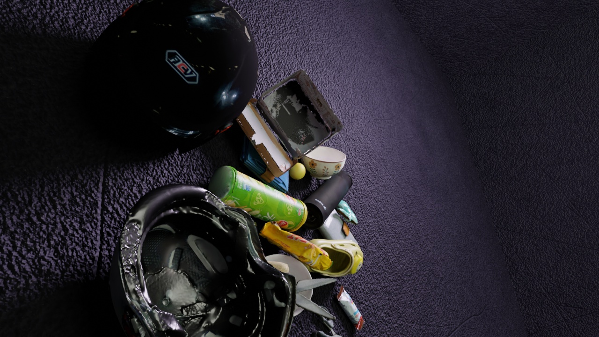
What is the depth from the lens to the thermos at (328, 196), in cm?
107.2
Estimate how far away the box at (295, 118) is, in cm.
97.1
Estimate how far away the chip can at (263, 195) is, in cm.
84.2
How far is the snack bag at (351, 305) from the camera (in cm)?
99.7
